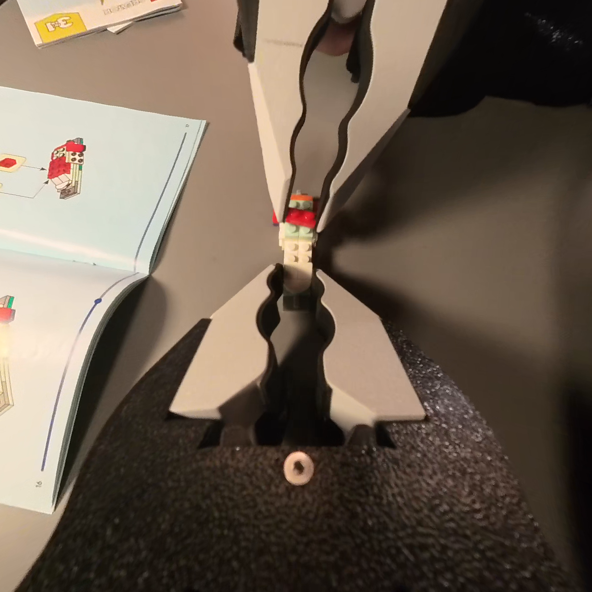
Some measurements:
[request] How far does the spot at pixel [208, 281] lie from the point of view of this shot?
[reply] 151 millimetres
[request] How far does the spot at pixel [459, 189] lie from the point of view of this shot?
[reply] 179 millimetres
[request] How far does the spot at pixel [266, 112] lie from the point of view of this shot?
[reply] 104 millimetres
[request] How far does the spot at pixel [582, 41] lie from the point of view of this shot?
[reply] 175 millimetres
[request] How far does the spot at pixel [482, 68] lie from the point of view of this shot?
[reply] 191 millimetres
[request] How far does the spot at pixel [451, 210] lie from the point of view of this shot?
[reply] 174 millimetres
